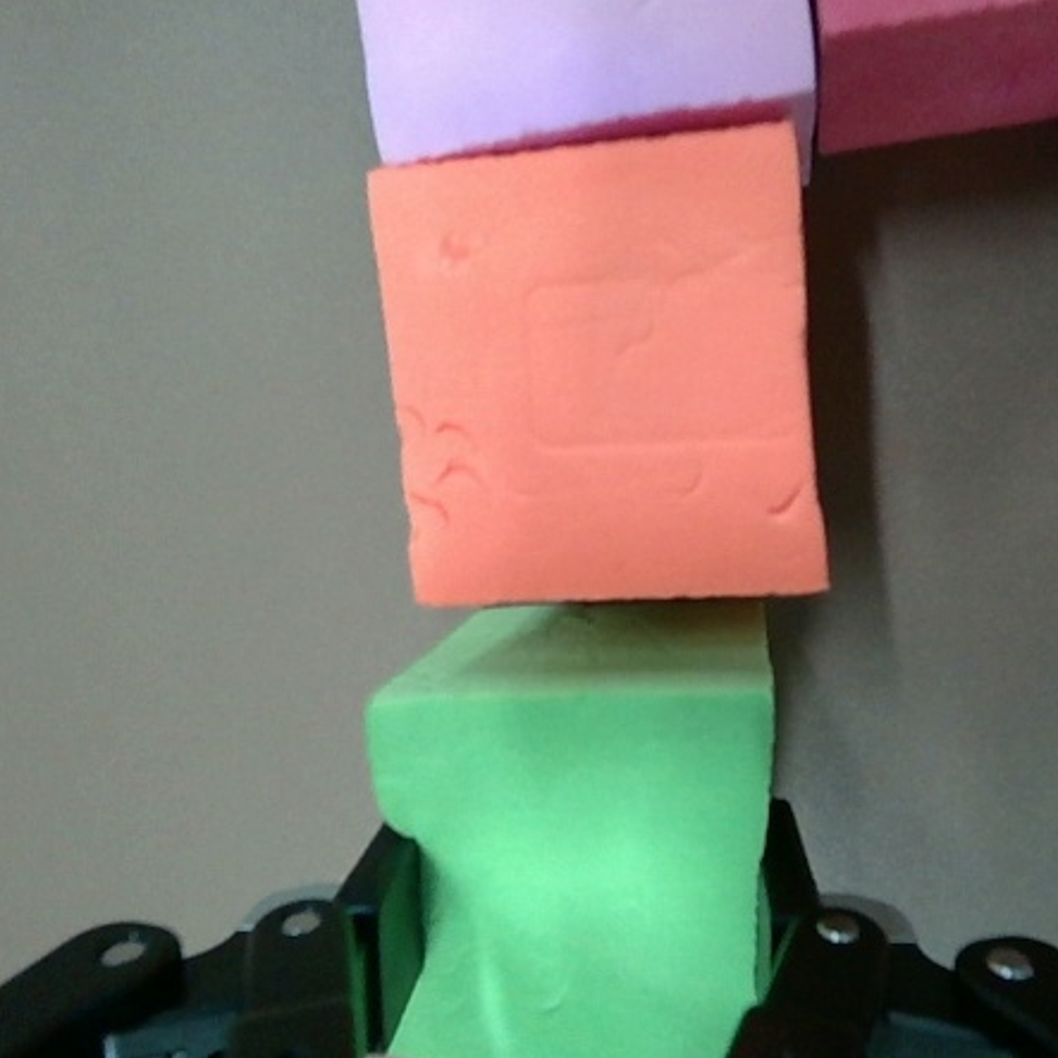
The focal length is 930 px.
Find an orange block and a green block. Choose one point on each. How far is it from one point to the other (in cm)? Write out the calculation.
Orange block: at (600, 371), depth ≈ 12.5 cm
Green block: at (576, 837), depth ≈ 13.2 cm
Offset across the image ≈ 6.5 cm
Depth offset = 13.2 - 12.5 = 0.7 cm
Total distance = sqrt(offset across the image^2 + depth offset^2) = sqrt(6.5^2 + 0.7^2) = 6.5 cm
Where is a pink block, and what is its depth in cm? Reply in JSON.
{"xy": [576, 39], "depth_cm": 11.8}
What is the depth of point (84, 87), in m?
0.19
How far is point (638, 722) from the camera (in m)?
0.13
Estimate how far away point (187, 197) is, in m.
0.19
